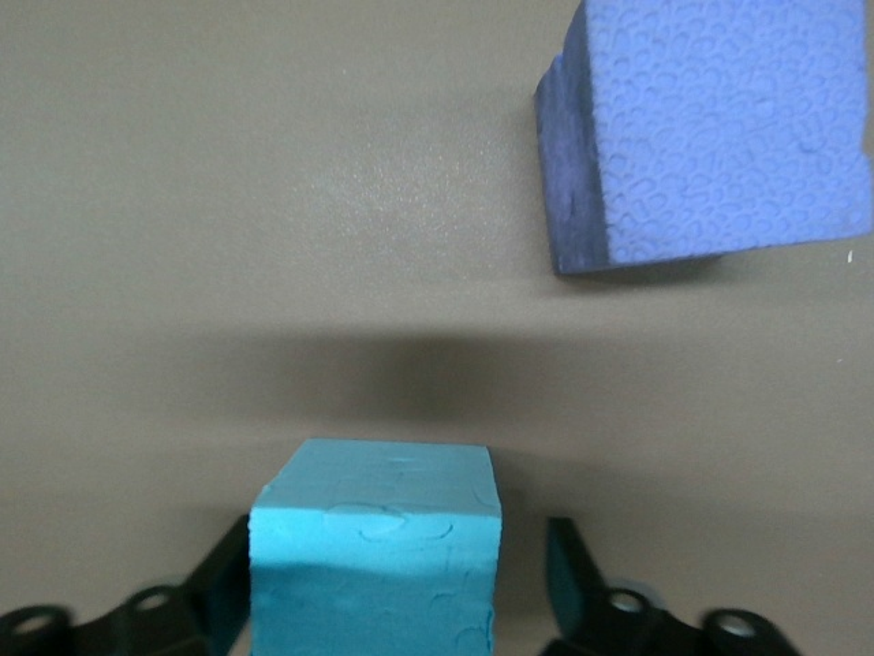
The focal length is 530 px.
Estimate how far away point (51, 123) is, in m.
0.17
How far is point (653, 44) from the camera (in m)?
0.11
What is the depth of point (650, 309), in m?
0.18
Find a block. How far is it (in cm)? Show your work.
Pixel: (374, 536)
Edges: (250, 547), (497, 547)
Apparent span = 497 - 250 = 247 px
Physical span ~ 5.8 cm
Depth = focal length * physical span / apparent span = 530 * 5.8 / 247 = 12.4 cm
